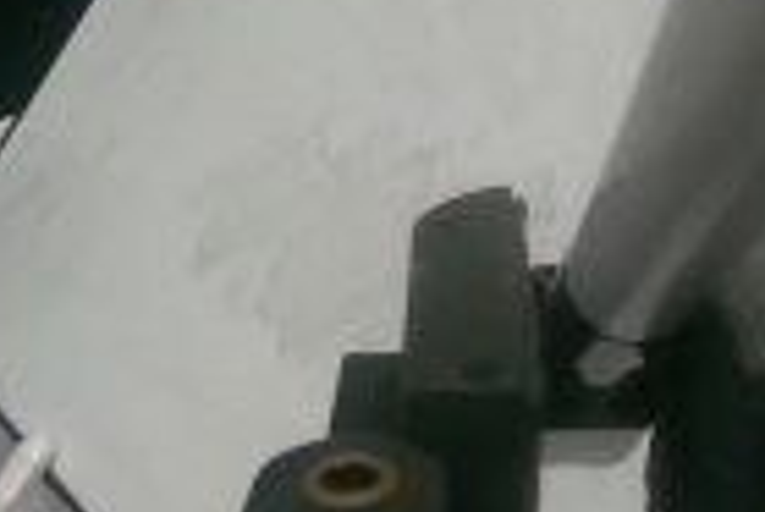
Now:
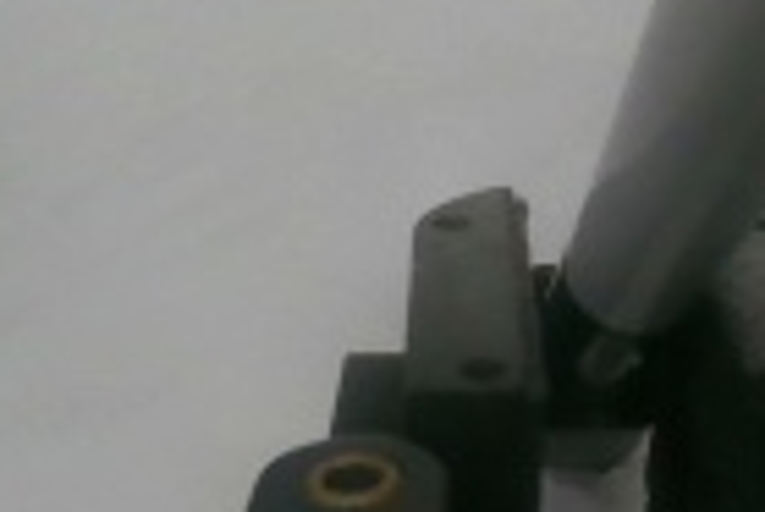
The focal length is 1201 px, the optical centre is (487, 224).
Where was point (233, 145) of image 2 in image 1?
out of view
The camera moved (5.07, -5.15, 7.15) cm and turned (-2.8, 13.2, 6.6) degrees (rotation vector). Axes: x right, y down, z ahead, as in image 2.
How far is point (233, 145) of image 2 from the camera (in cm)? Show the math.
Match in image 1: out of view, so can't triangulate
Depth ~ 16.0 cm
